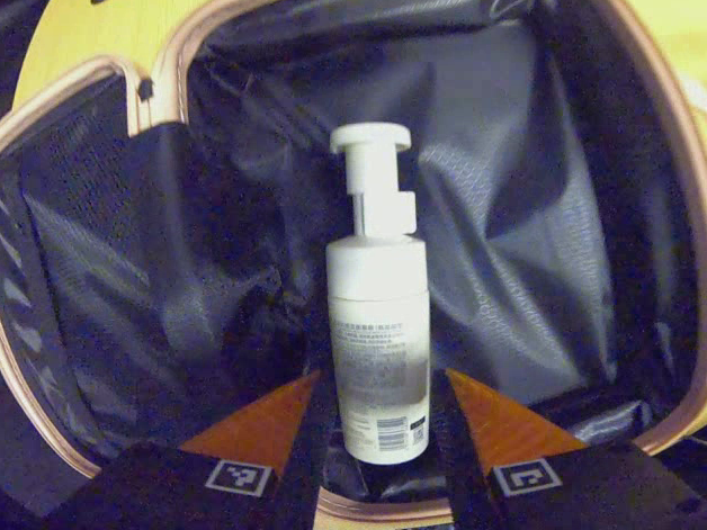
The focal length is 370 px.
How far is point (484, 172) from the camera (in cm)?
18.3
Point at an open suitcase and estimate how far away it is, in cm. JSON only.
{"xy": [676, 147], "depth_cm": 12.8}
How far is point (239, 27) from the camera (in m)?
0.14
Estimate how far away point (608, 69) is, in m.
0.15
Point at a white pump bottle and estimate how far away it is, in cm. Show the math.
Pixel: (378, 305)
Edge pixels: (329, 297), (429, 291)
Apparent size = √((429 − 329)² + (297 − 291)²) = 100 px
True size ≈ 3.5 cm
Depth = focal length × true size ÷ apparent size = 370 × 3.5 ÷ 100 = 12.9 cm
